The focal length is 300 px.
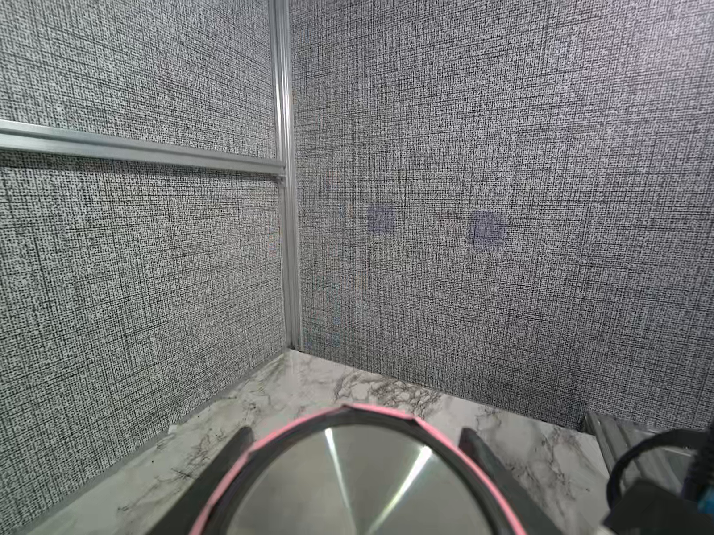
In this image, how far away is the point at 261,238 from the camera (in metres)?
0.763

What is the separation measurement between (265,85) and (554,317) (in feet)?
2.636

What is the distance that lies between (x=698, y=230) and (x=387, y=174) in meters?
0.538

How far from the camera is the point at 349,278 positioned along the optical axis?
0.784 metres

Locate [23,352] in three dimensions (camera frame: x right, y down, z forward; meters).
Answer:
(-0.453, 0.108, 0.391)

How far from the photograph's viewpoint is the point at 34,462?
40.6 centimetres

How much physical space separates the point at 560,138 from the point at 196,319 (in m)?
0.774

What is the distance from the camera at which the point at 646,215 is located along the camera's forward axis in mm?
518

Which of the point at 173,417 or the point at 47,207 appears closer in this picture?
the point at 47,207

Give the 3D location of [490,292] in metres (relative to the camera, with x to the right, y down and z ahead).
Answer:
(0.283, 0.051, 0.644)

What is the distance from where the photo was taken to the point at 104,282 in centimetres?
46.8

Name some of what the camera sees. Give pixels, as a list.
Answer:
- steel lid [356, 481]

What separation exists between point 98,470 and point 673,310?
1.000m

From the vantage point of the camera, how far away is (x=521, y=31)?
21.34 inches

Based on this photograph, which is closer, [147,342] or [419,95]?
[147,342]

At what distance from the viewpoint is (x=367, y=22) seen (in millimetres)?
649

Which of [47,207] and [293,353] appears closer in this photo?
[47,207]

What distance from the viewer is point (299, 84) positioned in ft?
2.436
